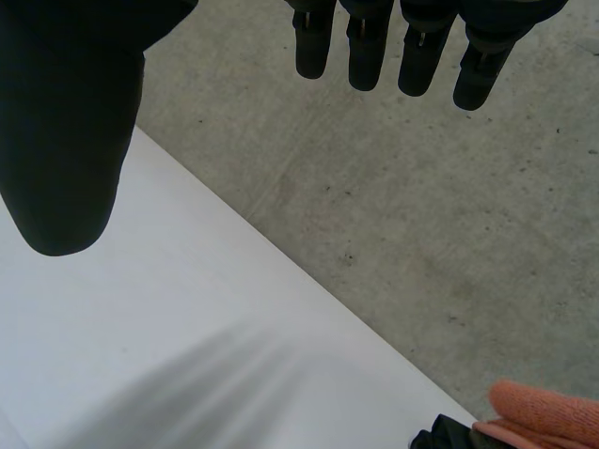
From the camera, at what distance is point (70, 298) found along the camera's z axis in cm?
30.7

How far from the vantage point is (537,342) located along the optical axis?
0.62m

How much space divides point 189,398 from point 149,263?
0.573ft

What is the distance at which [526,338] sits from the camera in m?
0.62

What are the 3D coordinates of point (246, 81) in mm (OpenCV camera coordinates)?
(-108, -294, 754)

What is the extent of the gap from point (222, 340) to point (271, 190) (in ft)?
1.35

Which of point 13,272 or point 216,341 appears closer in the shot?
point 13,272

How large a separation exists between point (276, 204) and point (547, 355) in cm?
54.2

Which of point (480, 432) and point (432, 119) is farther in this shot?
point (432, 119)

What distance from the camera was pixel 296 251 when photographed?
0.74 meters

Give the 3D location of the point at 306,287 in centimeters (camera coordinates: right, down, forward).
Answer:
(1.1, 11.1, 65.4)

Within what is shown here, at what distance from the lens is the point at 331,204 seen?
2.345ft

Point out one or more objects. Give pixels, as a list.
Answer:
- orange cloth (544, 412)

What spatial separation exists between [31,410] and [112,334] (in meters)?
0.09

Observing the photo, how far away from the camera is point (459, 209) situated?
647mm

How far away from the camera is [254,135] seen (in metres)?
0.75

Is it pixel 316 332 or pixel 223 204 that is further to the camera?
pixel 223 204

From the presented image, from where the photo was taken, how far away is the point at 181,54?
0.80 meters
